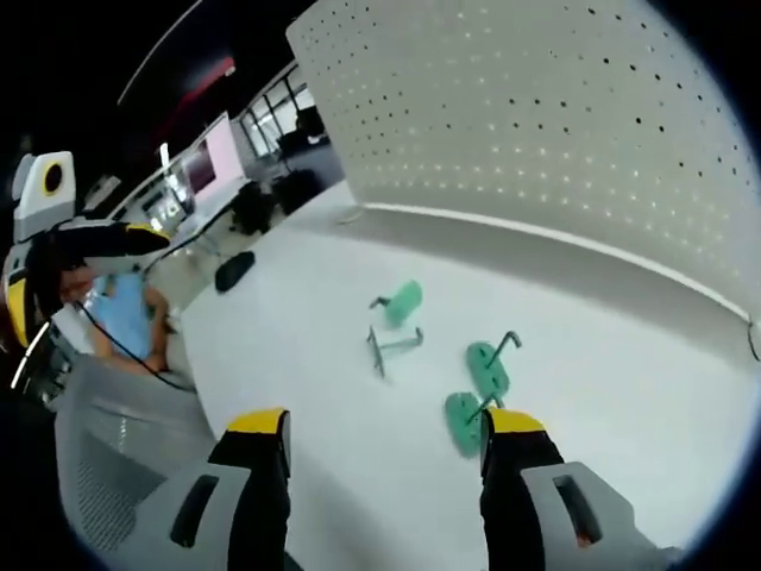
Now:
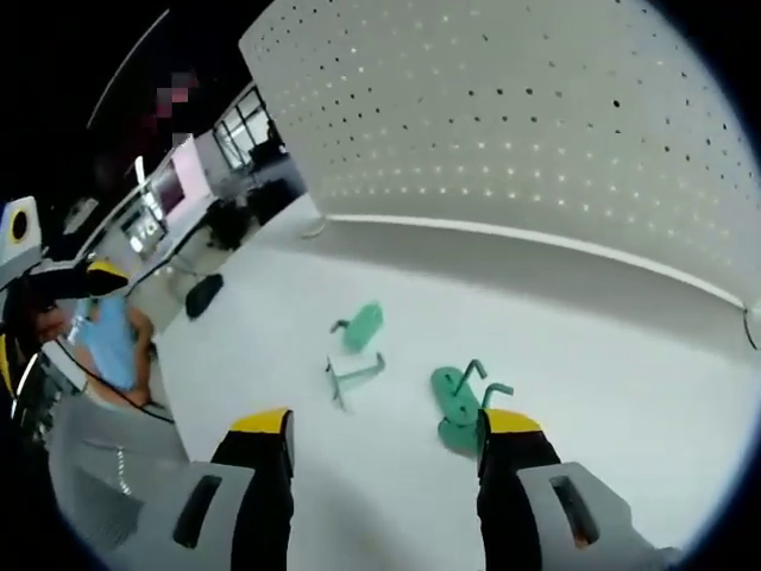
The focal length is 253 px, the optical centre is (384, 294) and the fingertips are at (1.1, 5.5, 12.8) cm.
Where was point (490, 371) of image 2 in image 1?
[523, 342]
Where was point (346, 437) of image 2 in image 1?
[385, 404]
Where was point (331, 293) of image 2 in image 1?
[366, 275]
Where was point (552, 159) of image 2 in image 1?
[580, 168]
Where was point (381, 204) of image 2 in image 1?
[417, 196]
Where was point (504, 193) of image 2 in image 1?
[536, 195]
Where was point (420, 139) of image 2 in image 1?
[460, 140]
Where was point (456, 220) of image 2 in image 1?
[487, 216]
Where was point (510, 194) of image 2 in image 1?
[541, 196]
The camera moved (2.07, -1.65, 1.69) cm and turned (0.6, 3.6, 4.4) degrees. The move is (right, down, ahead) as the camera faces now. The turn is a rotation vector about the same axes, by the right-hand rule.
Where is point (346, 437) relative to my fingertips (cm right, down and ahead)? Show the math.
Same point in image 1: (385, 404)
Lens distortion: too large to triangulate
Estimated depth ~ 15.4 cm
Right of the camera ~ -2.7 cm
Down from the camera ~ 9.9 cm
Offset = (right, down, depth) - fingertips = (-2.7, 9.9, 15.4) - (1.1, 5.5, 12.8) = (-3.8, 4.4, 2.6) cm
Between the fingers? no
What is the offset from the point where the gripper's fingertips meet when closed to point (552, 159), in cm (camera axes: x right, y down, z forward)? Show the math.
Same point in image 1: (580, 168)
Lens distortion: too large to triangulate
Estimated depth ~ 15.8 cm
Right of the camera ~ 14.4 cm
Down from the camera ~ -11.5 cm
Offset = (right, down, depth) - fingertips = (14.4, -11.5, 15.8) - (1.1, 5.5, 12.8) = (13.3, -17.0, 3.0) cm
Between the fingers? no
